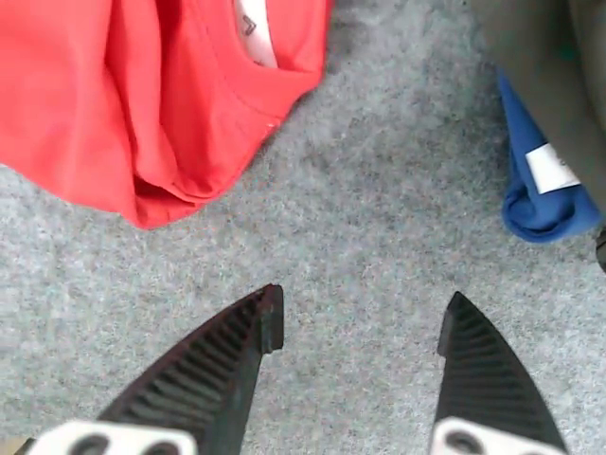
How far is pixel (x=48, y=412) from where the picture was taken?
It's 19 cm away.
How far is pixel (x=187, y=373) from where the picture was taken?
It's 9 cm away.
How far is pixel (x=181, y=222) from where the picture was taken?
It's 16 cm away.
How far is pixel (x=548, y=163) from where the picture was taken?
It's 13 cm away.
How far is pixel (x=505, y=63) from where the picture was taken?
It's 12 cm away.
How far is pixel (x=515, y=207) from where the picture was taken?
It's 15 cm away.
